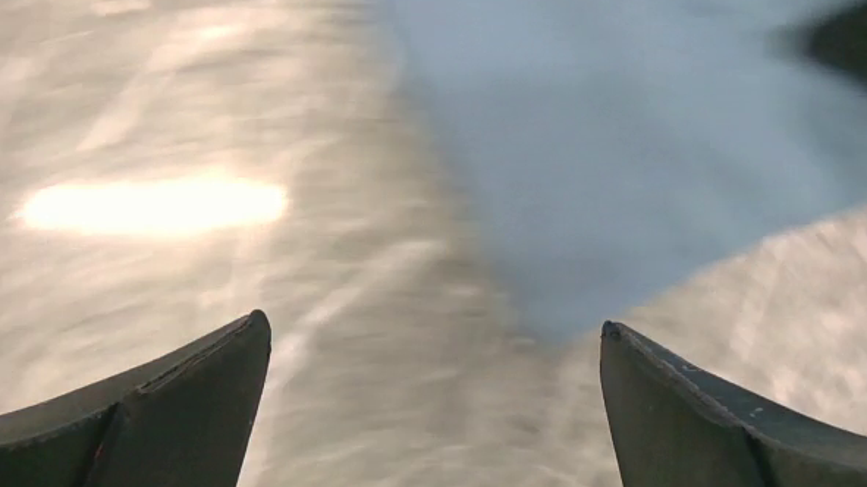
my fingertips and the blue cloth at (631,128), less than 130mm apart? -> nope
